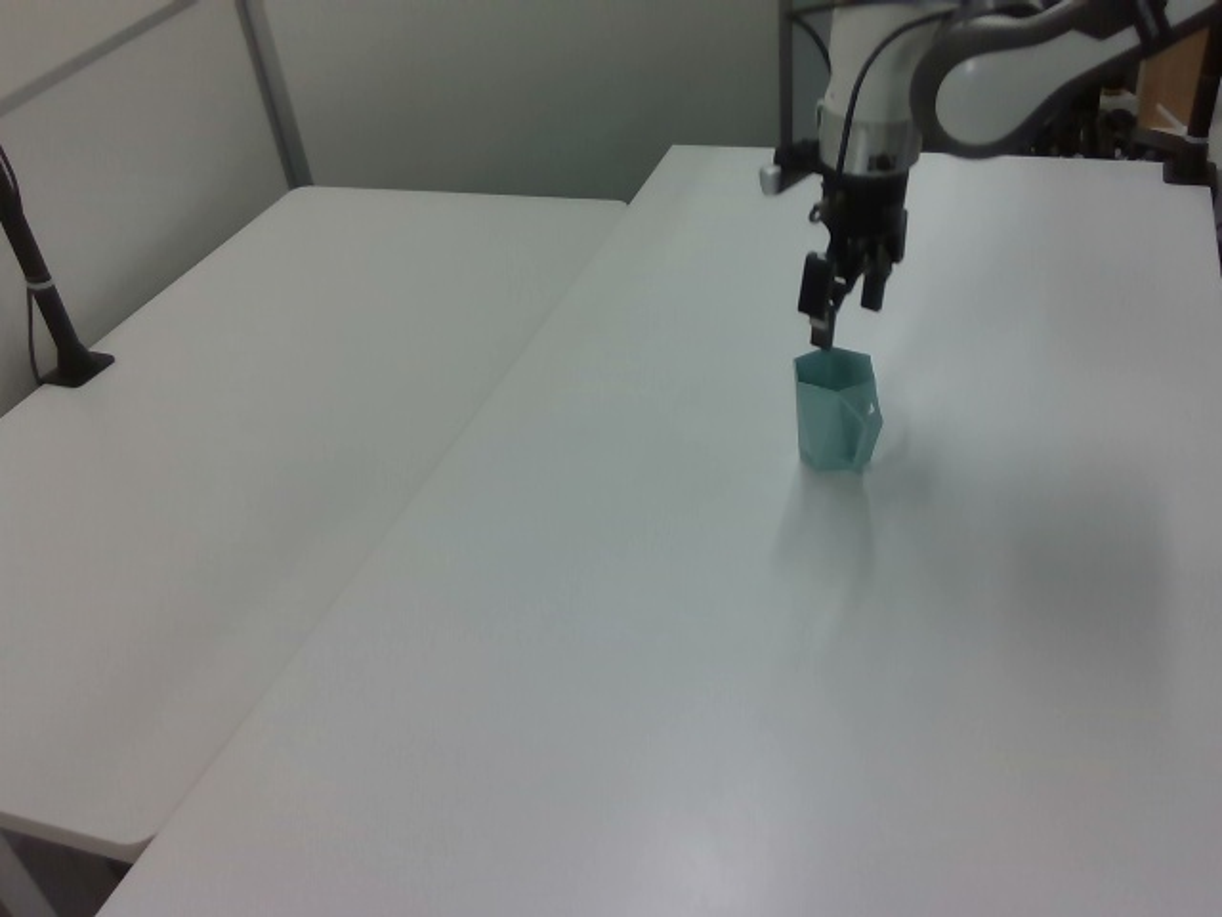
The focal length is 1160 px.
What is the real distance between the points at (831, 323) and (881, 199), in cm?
12.5
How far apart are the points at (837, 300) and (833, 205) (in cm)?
8.8
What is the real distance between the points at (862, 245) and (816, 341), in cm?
9.8
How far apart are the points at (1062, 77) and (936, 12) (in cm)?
13.8
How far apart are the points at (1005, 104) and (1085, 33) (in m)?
0.069
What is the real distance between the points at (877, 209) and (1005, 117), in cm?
18.3
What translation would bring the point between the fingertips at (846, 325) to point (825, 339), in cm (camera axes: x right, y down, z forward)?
-2.8, 1.7, -4.1
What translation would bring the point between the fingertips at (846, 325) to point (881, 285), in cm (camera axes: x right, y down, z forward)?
3.5, -4.0, 0.5
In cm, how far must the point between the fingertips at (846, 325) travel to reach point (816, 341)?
5.5
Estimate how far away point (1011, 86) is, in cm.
84.8
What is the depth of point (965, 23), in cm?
88.8
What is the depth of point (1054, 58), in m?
0.837
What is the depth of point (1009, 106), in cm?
85.4
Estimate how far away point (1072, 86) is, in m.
0.847
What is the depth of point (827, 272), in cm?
104.2
